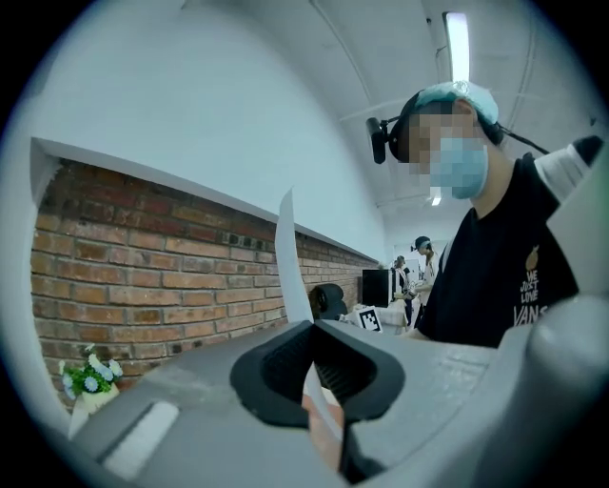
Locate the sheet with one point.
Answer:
[290, 256]

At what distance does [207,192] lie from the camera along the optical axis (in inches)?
14.83

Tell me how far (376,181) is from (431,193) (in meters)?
1.35

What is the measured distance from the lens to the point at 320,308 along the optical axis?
0.84 m

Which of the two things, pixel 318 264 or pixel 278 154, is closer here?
pixel 278 154

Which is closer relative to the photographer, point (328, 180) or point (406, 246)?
point (328, 180)

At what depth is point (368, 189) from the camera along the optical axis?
2.49 meters

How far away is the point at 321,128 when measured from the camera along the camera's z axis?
1.02m

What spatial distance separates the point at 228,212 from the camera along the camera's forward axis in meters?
0.55

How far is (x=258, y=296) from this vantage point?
0.63m

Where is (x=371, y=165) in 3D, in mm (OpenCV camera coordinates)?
(1083, -1410, 2183)

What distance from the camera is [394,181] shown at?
2493mm

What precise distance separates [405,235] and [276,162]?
4.17 meters

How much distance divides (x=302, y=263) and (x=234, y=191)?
0.61 meters

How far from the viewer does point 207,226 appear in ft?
1.55

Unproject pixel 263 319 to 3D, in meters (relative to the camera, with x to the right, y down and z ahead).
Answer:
(-0.221, 0.353, 0.632)

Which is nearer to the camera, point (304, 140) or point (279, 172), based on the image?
point (279, 172)

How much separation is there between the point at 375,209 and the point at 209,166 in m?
3.06
